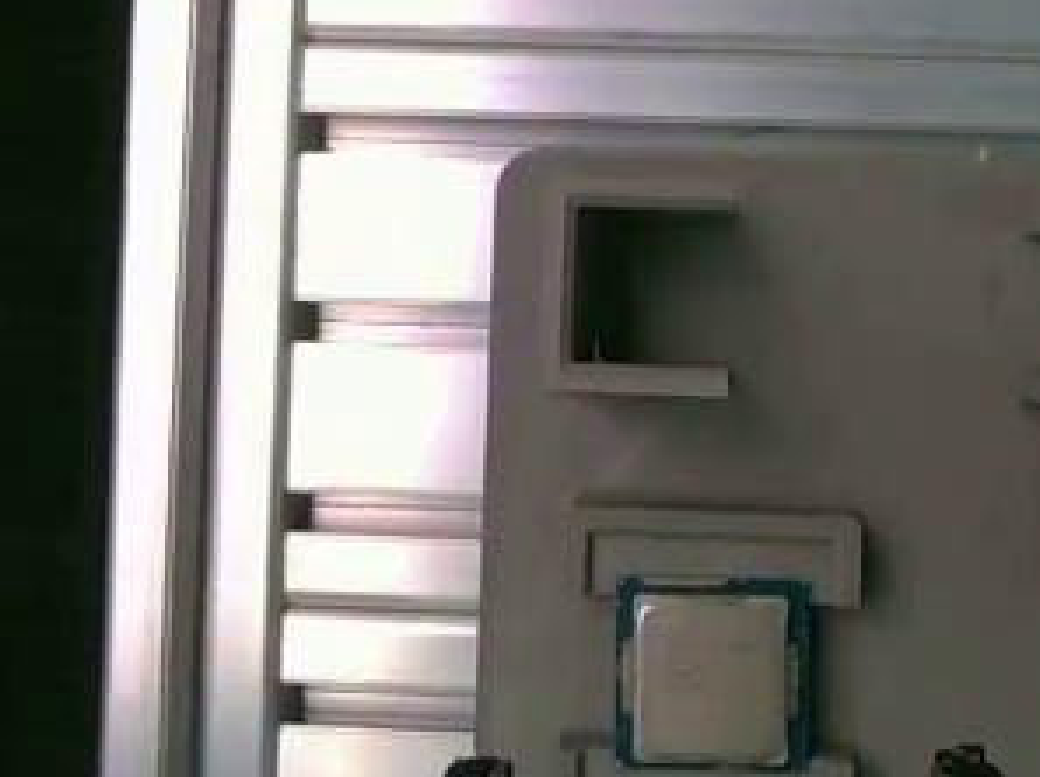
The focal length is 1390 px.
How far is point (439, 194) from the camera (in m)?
0.292
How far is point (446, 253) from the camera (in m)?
0.292
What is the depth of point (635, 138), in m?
0.292
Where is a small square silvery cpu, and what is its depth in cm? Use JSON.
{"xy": [719, 656], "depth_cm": 26.6}
